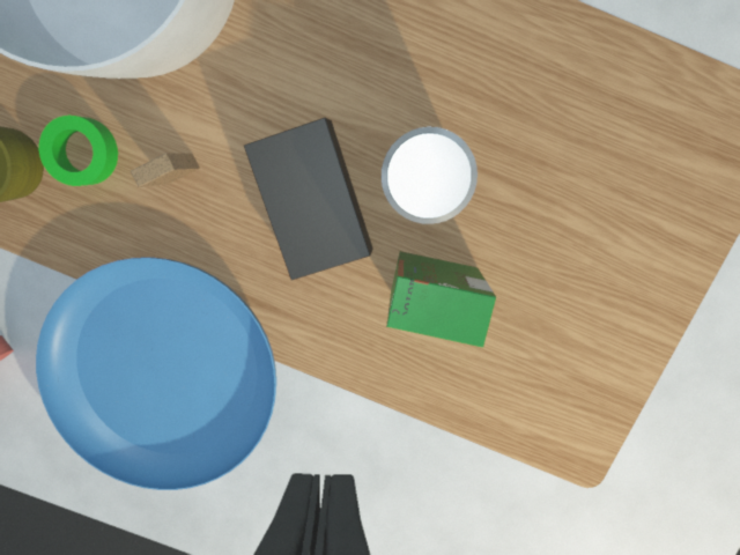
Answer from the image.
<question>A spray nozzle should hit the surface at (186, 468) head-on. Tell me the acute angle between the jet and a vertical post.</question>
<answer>38°</answer>
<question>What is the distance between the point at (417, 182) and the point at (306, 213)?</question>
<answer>127 mm</answer>
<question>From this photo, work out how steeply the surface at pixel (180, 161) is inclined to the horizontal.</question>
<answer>90°</answer>
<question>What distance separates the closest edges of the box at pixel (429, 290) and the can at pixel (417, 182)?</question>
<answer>38 mm</answer>
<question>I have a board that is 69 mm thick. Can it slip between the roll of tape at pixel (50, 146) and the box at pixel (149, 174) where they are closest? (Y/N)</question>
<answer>N</answer>
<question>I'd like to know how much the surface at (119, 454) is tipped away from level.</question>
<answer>37°</answer>
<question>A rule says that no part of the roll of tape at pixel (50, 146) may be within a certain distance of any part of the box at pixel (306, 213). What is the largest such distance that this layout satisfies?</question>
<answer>110 mm</answer>
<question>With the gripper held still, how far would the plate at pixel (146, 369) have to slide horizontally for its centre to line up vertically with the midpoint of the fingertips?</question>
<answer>198 mm</answer>
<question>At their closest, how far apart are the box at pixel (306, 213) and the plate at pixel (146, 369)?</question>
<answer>44 mm</answer>
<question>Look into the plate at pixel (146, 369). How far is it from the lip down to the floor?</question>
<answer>23 mm</answer>
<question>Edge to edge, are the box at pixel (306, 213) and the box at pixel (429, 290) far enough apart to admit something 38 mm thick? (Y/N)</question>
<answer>N</answer>
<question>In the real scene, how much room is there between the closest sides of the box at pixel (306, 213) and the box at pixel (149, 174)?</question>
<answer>48 mm</answer>
